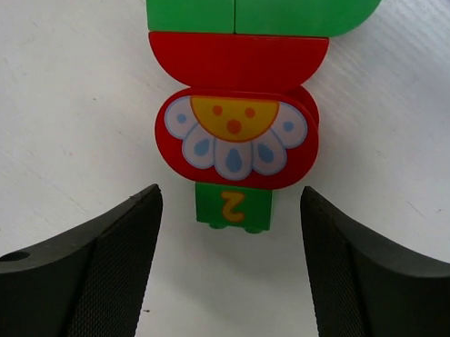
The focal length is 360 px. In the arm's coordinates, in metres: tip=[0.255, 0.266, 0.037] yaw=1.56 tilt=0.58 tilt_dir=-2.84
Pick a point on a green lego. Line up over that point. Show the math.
Green lego: at (223, 206)
Going straight down, the gripper lands at: (229, 194)
Error right in the image ≈ -0.001 m
Error up in the image ≈ -0.003 m
Image right, in the arm's axes = (cos(yaw), sin(yaw)) = (cos(1.56), sin(1.56)) = (0.011, 1.000)
Image up, in the arm's axes = (-sin(yaw), cos(yaw)) = (-1.000, 0.011)
Move = error right × image right + error up × image up = -0.001 × (0.011, 1.000) + (-0.003) × (-1.000, 0.011) = (0.003, -0.001) m
Target = tip + move = (0.255, 0.266) + (0.003, -0.001) = (0.258, 0.265) m
Distance to move = √(0.003² + (-0.001)²) = 0.003 m
Lined up before the move (within 0.02 m)? 0.003 < 0.02, so yes
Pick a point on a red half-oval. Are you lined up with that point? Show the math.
Red half-oval: at (215, 61)
Going straight down, the gripper lands at: (229, 194)
Error right in the image ≈ -0.004 m
Error up in the image ≈ 0.055 m
Image right, in the arm's axes = (cos(yaw), sin(yaw)) = (cos(1.56), sin(1.56)) = (0.011, 1.000)
Image up, in the arm's axes = (-sin(yaw), cos(yaw)) = (-1.000, 0.011)
Move = error right × image right + error up × image up = -0.004 × (0.011, 1.000) + 0.055 × (-1.000, 0.011) = (-0.055, -0.003) m
Target = tip + move = (0.255, 0.266) + (-0.055, -0.003) = (0.200, 0.263) m
Distance to move = √((-0.055)² + (-0.003)²) = 0.055 m
Lined up (within 0.02 m)? 0.055 ≥ 0.02, so no
